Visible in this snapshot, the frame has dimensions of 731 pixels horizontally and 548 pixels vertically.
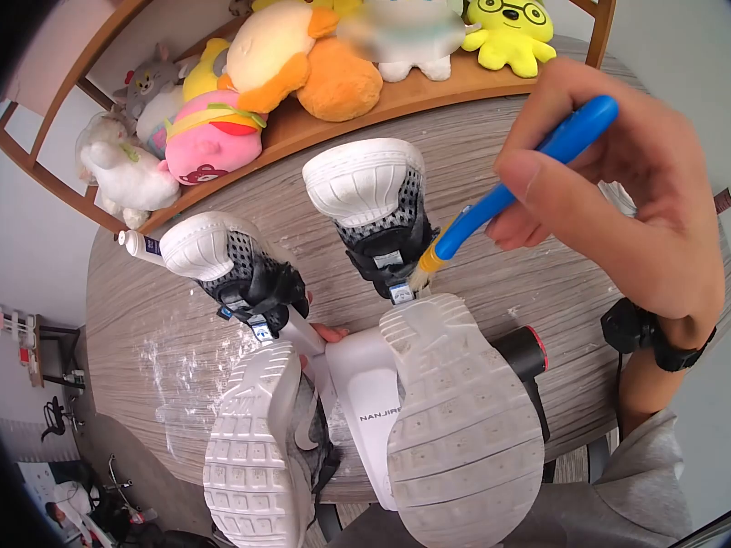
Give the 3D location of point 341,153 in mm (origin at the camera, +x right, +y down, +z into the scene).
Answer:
(-13, -61, 133)

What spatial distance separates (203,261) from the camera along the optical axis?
164 millimetres

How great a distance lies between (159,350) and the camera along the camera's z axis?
1.457 ft

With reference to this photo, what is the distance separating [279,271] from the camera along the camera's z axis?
22.7cm

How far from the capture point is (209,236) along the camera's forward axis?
0.160 metres

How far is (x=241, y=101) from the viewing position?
0.307 m

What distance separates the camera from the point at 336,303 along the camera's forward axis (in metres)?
0.368

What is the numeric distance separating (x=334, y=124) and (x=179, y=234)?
0.304m

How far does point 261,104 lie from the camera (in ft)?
0.993

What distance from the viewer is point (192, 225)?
0.504ft

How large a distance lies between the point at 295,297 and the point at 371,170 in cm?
15.5

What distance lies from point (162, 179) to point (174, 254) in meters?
0.326

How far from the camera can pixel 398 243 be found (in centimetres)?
18.5

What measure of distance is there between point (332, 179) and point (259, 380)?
0.153 metres

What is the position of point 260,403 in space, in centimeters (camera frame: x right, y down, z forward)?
(-7.6, 9.1, 17.4)

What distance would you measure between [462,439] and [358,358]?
183 mm

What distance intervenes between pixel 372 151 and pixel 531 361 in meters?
0.250

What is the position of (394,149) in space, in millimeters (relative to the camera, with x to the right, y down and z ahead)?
(15, -68, 141)
